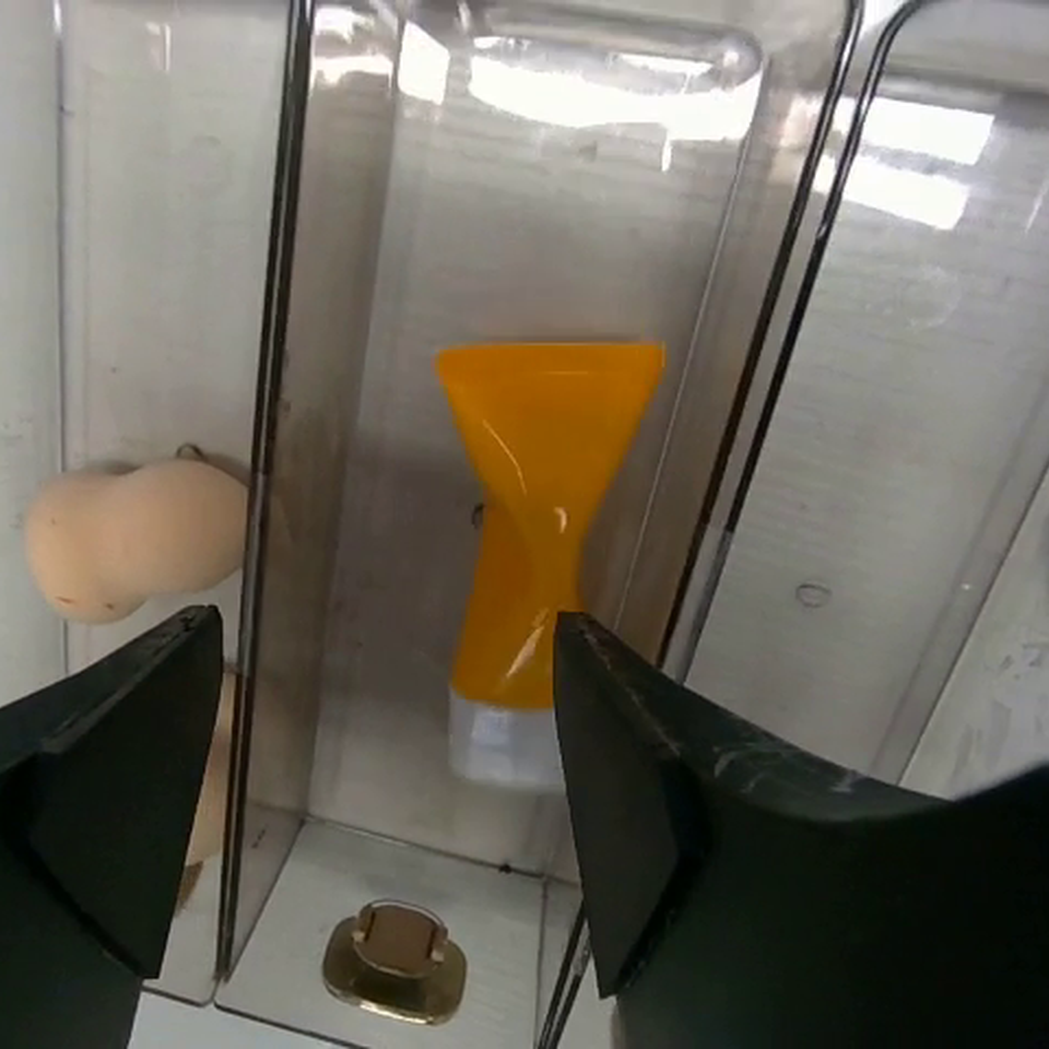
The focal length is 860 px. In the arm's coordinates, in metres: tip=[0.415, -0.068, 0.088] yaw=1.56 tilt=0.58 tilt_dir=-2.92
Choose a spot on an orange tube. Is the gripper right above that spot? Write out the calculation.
Orange tube: at (540, 525)
Spot straight below the gripper: (439, 510)
Offset right in the picture ≈ 0.026 m
Offset up in the picture ≈ 0.010 m
Picture right, in the arm's axes = (cos(yaw), sin(yaw)) = (cos(1.56), sin(1.56)) = (0.011, 1.000)
Picture up, in the arm's axes = (-sin(yaw), cos(yaw)) = (-1.000, 0.011)
Move = offset right × picture right + offset up × picture up = 0.026 × (0.011, 1.000) + 0.010 × (-1.000, 0.011) = (-0.010, 0.026) m
Target = tip + move = (0.415, -0.068) + (-0.010, 0.026) = (0.405, -0.042) m
Length of the move = √((-0.010)² + 0.026²) = 0.028 m
Lined up (within 0.02 m)? 0.028 ≥ 0.02, so no
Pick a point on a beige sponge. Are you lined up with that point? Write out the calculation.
Beige sponge: at (125, 536)
Spot straight below the gripper: (439, 510)
Offset right in the picture ≈ -0.067 m
Offset up in the picture ≈ 0.001 m
Picture right, in the arm's axes = (cos(yaw), sin(yaw)) = (cos(1.56), sin(1.56)) = (0.011, 1.000)
Picture up, in the arm's axes = (-sin(yaw), cos(yaw)) = (-1.000, 0.011)
Move = offset right × picture right + offset up × picture up = -0.067 × (0.011, 1.000) + 0.001 × (-1.000, 0.011) = (-0.002, -0.067) m
Target = tip + move = (0.415, -0.068) + (-0.002, -0.067) = (0.413, -0.135) m
Length of the move = √((-0.002)² + (-0.067)²) = 0.067 m
Lined up (within 0.02 m)? 0.067 ≥ 0.02, so no
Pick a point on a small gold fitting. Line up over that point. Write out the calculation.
Small gold fitting: at (390, 962)
Spot straight below the gripper: (439, 510)
Offset right in the picture ≈ -0.007 m
Offset up in the picture ≈ -0.111 m
Picture right, in the arm's axes = (cos(yaw), sin(yaw)) = (cos(1.56), sin(1.56)) = (0.011, 1.000)
Picture up, in the arm's axes = (-sin(yaw), cos(yaw)) = (-1.000, 0.011)
Move = offset right × picture right + offset up × picture up = -0.007 × (0.011, 1.000) + (-0.111) × (-1.000, 0.011) = (0.111, -0.008) m
Target = tip + move = (0.415, -0.068) + (0.111, -0.008) = (0.526, -0.076) m
Length of the move = √(0.111² + (-0.008)²) = 0.111 m
Lined up before the move (within 0.02 m)? 0.111 ≥ 0.02, so no
